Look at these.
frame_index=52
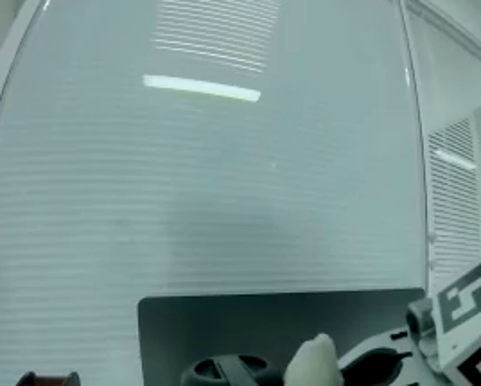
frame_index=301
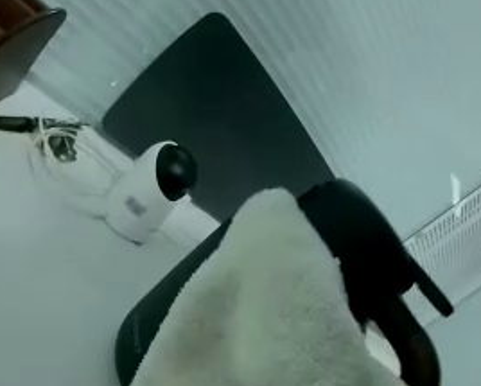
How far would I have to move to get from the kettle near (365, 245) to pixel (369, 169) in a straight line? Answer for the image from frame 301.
Somewhere around 550 mm.

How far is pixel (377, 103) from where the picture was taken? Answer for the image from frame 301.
532 mm, roughly.

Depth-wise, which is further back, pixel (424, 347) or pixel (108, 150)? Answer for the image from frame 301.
My answer is pixel (108, 150).

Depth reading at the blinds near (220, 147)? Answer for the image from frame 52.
Roughly 672 mm from the viewpoint.

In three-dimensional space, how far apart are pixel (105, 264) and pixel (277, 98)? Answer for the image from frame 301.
~352 mm

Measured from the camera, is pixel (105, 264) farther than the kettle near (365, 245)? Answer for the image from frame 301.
Yes

